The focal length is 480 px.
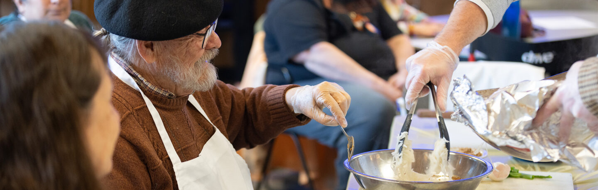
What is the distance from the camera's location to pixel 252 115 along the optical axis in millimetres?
1429

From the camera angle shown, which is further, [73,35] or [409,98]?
[409,98]

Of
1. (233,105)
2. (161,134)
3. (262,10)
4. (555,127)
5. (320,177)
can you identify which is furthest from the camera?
(262,10)

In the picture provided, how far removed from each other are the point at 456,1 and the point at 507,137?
2.14 feet

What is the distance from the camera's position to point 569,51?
2.30m

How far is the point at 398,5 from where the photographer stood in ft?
11.2

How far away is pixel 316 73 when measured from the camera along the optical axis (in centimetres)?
258

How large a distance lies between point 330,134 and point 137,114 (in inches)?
53.7

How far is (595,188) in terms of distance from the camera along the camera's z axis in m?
1.13

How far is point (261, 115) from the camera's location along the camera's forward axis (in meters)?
1.41

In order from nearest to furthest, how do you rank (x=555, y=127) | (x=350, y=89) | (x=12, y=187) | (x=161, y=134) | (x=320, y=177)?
1. (x=12, y=187)
2. (x=555, y=127)
3. (x=161, y=134)
4. (x=350, y=89)
5. (x=320, y=177)

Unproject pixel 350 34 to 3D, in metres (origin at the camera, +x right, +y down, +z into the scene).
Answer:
(0.28, -0.33, 2.62)

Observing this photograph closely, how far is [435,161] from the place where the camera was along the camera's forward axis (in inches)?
43.9

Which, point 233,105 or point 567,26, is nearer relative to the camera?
point 233,105

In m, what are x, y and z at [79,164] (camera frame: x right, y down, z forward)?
(-0.28, 0.09, 0.61)

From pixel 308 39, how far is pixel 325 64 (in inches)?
6.4

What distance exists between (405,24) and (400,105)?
125cm

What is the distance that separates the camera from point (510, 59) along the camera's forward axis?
8.02 ft

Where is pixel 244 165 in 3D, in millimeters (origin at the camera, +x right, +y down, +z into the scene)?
(-151, 195, 1320)

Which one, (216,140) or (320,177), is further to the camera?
(320,177)

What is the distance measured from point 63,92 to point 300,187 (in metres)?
2.64

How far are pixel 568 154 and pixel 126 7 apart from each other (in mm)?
922

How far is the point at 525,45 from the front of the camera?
2.36 metres
